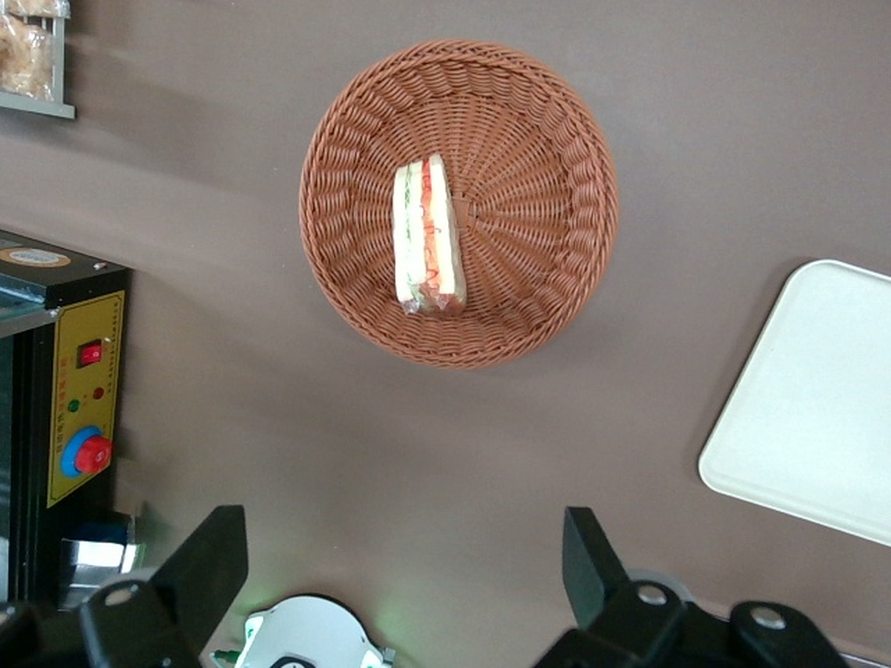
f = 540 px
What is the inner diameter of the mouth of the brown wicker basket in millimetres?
~276 mm
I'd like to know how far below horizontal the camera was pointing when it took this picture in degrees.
~73°
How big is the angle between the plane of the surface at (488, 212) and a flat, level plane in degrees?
~2°
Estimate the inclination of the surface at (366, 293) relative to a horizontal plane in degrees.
~55°
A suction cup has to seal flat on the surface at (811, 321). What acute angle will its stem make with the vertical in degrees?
~1°
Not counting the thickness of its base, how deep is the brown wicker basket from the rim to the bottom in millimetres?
~46 mm
